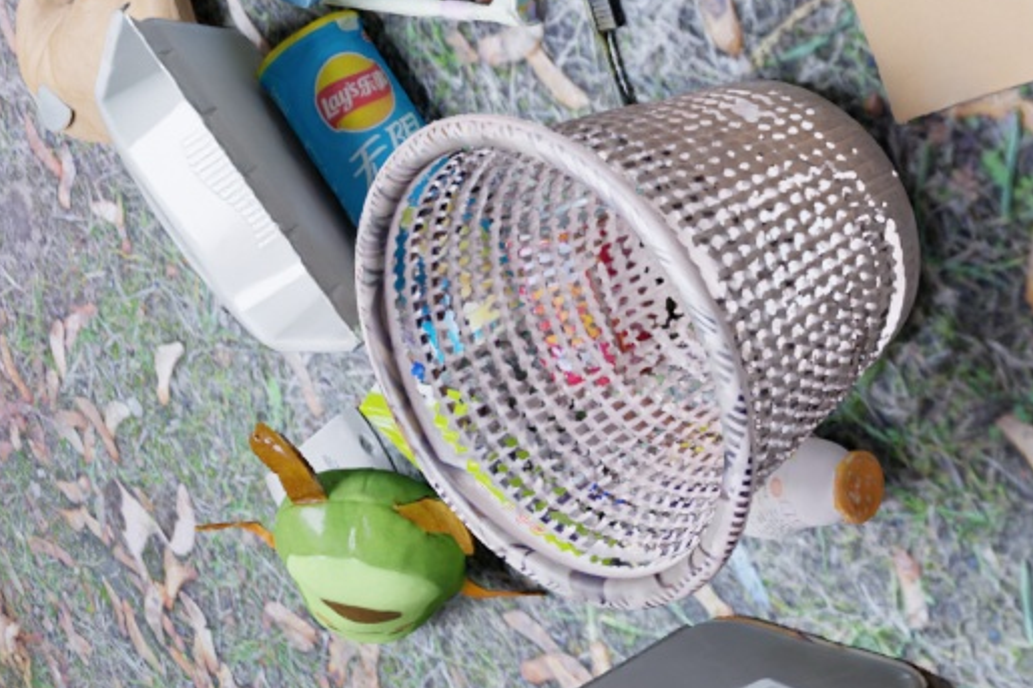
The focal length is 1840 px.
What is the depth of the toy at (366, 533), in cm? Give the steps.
Endpoints: (206, 524), (528, 592)
Real size ≈ 20.8 cm
Size in pixels = sqrt((528 - 206)^2 + (592 - 524)^2) = 329 px
Depth = focal length * real size / size in pixels = 1840 * 20.8 / 329 = 116.3 cm
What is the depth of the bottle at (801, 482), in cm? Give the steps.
Endpoints: (746, 508), (883, 487)
Real size ≈ 6.9 cm
Size in pixels = sqrt((883 - 746)^2 + (508 - 487)^2) = 139 px
Depth = focal length * real size / size in pixels = 1840 * 6.9 / 139 = 91.3 cm
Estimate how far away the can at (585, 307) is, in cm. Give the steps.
Endpoints: (596, 206), (596, 386)
Real size ≈ 9.6 cm
Size in pixels = 386 - 206 = 180 px
Depth = focal length * real size / size in pixels = 1840 * 9.6 / 180 = 98.1 cm
